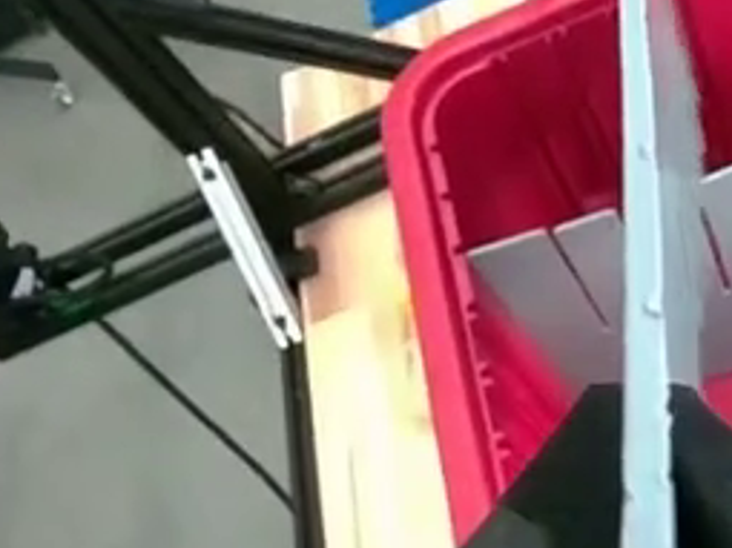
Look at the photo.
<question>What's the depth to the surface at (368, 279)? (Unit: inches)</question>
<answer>The camera is 27.3 in from the surface at (368, 279).</answer>
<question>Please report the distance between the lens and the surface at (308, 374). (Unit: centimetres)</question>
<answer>Close to 67.2 cm.</answer>
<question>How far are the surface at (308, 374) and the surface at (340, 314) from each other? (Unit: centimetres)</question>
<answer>I'd say 4.9 cm.</answer>
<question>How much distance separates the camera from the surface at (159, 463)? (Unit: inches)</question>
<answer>Depth: 66.2 in.</answer>
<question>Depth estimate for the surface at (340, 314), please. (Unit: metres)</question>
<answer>0.687 m.</answer>
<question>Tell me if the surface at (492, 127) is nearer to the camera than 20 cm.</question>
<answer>No</answer>
